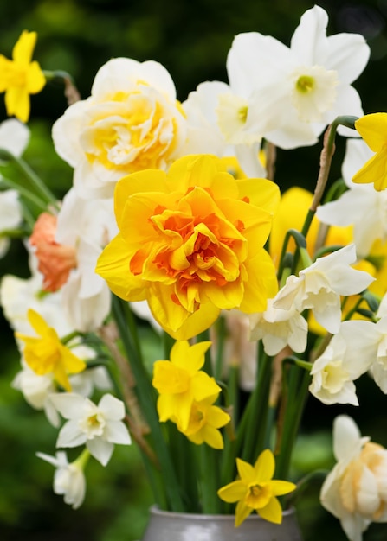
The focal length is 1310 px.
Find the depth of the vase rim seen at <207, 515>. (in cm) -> 79.6
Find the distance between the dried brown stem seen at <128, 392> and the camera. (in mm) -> 857
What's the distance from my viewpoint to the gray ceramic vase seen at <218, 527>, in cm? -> 78.6
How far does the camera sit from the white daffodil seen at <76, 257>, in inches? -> 32.6
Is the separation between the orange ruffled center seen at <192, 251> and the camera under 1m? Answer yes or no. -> yes
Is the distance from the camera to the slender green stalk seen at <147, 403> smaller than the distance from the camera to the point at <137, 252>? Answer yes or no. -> no
